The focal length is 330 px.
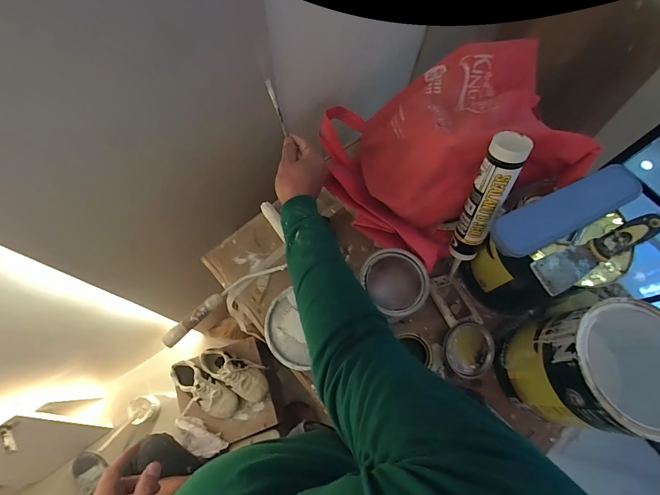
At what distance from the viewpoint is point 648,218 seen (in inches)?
17.16

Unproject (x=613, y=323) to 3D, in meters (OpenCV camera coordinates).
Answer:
(0.436, 0.117, 0.511)

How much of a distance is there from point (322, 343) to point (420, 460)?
0.722 feet

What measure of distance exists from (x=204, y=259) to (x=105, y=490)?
356 millimetres

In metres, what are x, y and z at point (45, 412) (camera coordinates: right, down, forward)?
(-0.870, 0.504, 1.015)

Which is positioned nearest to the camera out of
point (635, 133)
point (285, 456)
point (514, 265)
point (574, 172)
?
point (285, 456)

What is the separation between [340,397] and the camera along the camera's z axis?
0.329 meters

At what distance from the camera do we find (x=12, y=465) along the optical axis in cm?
115.3

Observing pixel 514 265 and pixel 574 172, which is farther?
pixel 514 265

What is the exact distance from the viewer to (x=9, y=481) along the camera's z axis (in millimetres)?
1146

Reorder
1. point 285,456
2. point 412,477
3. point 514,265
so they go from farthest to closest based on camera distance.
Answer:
point 514,265 > point 285,456 > point 412,477

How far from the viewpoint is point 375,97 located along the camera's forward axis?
2.574 ft

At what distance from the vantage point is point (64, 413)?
3.704 ft

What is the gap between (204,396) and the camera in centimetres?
107.1

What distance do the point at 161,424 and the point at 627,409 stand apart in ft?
4.662

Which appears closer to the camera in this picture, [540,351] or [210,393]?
[540,351]

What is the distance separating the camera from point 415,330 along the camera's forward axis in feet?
1.995

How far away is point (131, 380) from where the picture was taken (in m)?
1.305

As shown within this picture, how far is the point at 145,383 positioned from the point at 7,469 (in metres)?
0.467

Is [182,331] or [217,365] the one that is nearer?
[182,331]

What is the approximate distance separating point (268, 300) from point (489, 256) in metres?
0.386

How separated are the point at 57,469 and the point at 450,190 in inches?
66.16

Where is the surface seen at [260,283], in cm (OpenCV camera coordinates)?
(-12.9, 6.6, 61.8)
